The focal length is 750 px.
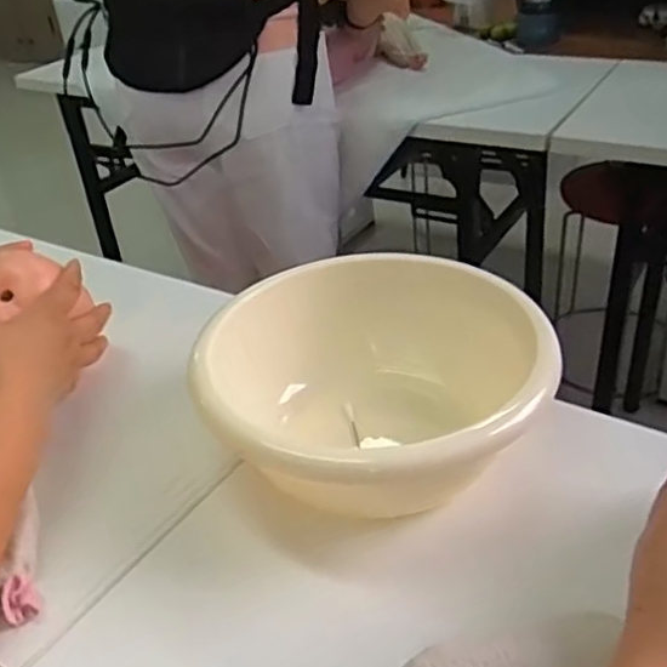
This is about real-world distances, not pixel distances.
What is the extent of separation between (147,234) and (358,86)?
0.703 metres

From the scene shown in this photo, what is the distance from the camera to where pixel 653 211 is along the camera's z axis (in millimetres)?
1285

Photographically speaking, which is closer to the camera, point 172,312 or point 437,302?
point 437,302

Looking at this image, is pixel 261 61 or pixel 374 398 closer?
pixel 374 398

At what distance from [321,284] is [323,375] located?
0.239 feet

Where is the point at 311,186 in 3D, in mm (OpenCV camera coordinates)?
(-36, -235, 1196)

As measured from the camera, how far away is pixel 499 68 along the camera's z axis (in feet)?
4.668

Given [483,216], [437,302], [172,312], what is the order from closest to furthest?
[437,302]
[172,312]
[483,216]

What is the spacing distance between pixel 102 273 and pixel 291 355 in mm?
349

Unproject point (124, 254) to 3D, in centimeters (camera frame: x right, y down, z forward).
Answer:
(-53.7, -20.4, 192.1)

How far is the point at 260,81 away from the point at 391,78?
1.538 feet

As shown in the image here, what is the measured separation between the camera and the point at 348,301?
1.928 feet

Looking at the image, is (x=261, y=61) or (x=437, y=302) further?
(x=261, y=61)

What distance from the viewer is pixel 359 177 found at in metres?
1.307

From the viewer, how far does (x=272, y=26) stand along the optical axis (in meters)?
1.050

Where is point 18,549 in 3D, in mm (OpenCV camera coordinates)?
(-203, 139, 481)

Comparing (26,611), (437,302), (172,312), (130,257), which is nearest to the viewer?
(26,611)

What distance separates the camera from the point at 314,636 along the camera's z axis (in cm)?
44.4

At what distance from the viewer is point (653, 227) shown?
131.1 cm

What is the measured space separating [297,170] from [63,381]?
2.193 feet

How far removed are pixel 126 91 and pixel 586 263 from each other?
1288 millimetres

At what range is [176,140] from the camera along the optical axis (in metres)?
1.119

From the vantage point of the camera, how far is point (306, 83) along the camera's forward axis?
43.28 inches
